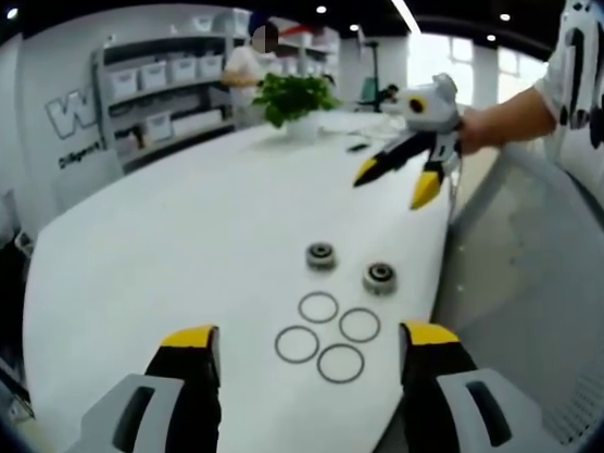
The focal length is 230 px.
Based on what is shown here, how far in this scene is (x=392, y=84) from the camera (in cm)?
370.4

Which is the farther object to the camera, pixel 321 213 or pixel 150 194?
pixel 150 194

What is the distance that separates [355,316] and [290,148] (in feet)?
2.383

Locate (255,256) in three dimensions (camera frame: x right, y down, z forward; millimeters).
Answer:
(-67, 45, 331)

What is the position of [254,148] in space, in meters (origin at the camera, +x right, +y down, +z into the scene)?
(-0.193, -0.316, 0.887)

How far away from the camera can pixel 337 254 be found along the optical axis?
324 mm

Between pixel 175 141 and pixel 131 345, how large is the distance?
237.1cm

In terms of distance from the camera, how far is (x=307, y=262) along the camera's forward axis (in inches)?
12.11

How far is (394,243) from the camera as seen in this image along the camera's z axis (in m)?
0.332

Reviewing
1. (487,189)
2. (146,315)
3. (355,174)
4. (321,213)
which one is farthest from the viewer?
(355,174)

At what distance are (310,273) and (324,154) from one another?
533mm

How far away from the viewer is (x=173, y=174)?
72.7 centimetres

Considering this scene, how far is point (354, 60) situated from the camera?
3667 millimetres

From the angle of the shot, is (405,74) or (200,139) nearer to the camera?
(200,139)

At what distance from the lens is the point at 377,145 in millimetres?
817

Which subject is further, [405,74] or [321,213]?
[405,74]

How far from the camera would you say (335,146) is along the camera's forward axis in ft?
2.711

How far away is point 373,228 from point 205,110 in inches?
116.54

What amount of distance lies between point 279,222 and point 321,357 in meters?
0.253

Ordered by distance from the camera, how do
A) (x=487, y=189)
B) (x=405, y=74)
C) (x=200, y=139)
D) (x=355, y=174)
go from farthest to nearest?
(x=405, y=74)
(x=200, y=139)
(x=355, y=174)
(x=487, y=189)

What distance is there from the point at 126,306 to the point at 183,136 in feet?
7.755

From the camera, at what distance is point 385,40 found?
3.372 metres

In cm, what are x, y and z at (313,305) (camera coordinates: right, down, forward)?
(1.3, 9.1, 25.3)
